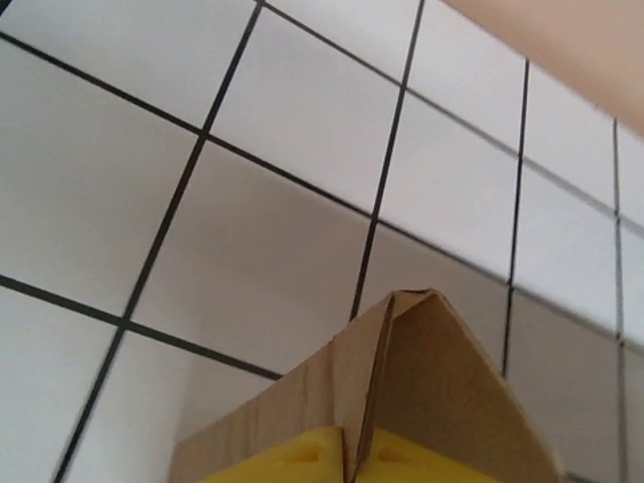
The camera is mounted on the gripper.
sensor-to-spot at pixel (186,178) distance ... 0.248 m.
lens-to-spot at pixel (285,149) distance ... 0.279 m.
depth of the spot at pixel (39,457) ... 0.184 m.
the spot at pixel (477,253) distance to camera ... 0.315 m.
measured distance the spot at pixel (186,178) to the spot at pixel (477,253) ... 0.174 m.
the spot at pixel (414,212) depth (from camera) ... 0.304 m.
